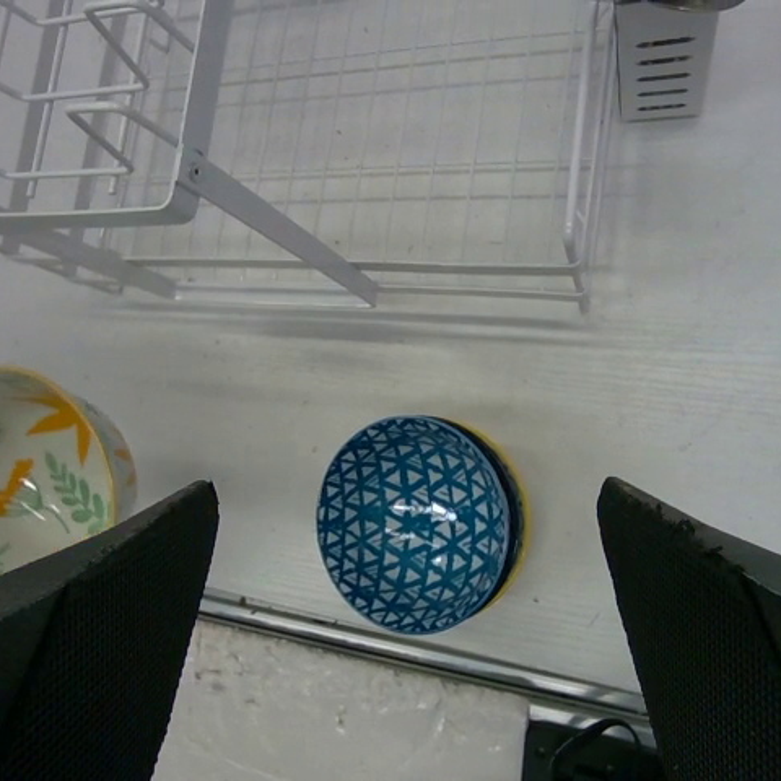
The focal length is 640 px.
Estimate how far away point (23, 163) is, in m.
0.599
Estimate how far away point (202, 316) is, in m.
0.511
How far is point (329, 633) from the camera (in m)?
0.443
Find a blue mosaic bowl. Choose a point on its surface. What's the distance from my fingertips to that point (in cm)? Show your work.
Where the fingertips would meet: pixel (407, 477), depth ~ 14.9 cm
Blue mosaic bowl: pixel (420, 511), depth ~ 39.5 cm
Forward = object depth - fingertip depth = 39.5 - 14.9 = 24.6 cm
Right of the fingertips ~ 0.6 cm
Down from the fingertips ~ 5.0 cm
Distance = sqrt(forward**2 + right**2 + down**2) = sqrt(24.6**2 + 0.6**2 + 5.0**2) = 25.1 cm
